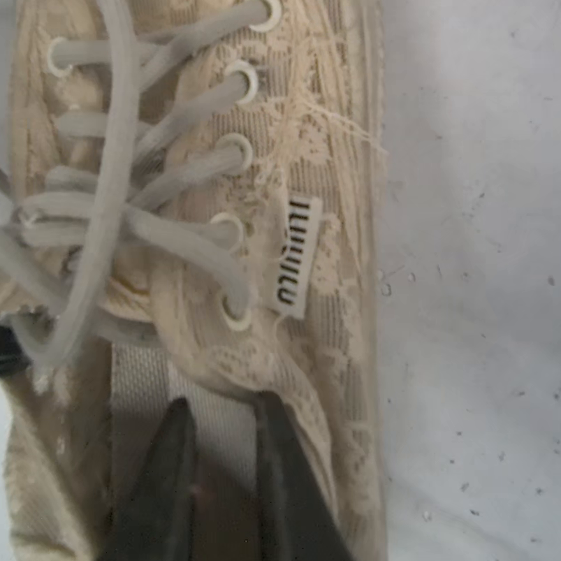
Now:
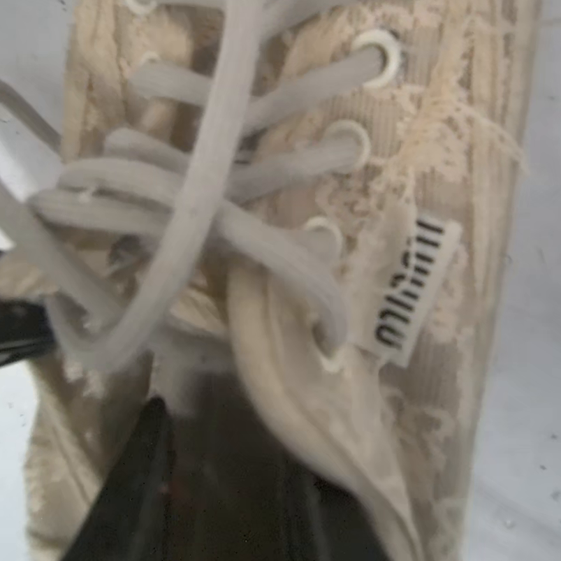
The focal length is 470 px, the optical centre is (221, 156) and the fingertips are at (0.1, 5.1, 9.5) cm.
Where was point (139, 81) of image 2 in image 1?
[65, 128]
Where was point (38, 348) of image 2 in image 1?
[7, 366]
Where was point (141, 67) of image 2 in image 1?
[66, 117]
